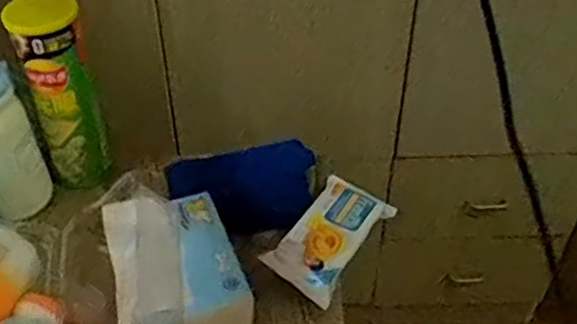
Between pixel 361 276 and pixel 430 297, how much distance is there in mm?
146

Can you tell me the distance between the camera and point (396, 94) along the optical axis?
1.048 metres

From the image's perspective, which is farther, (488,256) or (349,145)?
(488,256)

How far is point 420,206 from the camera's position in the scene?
3.927 feet

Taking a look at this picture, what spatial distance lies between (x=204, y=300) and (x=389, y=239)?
0.743 meters

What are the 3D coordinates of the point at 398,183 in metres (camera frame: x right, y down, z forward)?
(0.192, 0.037, 1.171)

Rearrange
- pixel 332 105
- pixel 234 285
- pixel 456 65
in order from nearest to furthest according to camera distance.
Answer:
pixel 234 285
pixel 456 65
pixel 332 105

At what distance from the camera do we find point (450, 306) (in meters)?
1.348

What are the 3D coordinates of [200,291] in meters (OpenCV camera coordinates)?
(-0.075, 0.110, 0.569)

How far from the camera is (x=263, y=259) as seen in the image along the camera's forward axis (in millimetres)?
636

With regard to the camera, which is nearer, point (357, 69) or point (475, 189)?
point (357, 69)

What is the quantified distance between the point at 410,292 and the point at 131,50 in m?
0.727

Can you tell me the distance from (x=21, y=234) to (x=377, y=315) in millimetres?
902

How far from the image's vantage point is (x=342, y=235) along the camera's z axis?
2.174 ft

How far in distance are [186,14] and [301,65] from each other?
192 mm

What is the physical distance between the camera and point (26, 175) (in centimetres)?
67.4

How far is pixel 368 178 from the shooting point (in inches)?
46.51

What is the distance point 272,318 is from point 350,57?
0.516 metres

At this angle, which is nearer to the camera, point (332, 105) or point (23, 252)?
point (23, 252)

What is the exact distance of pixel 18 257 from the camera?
597 mm

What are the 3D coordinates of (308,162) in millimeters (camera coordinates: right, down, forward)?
(22, 1, 742)

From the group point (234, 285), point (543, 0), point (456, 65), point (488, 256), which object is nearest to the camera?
point (234, 285)

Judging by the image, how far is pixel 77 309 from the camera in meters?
0.573
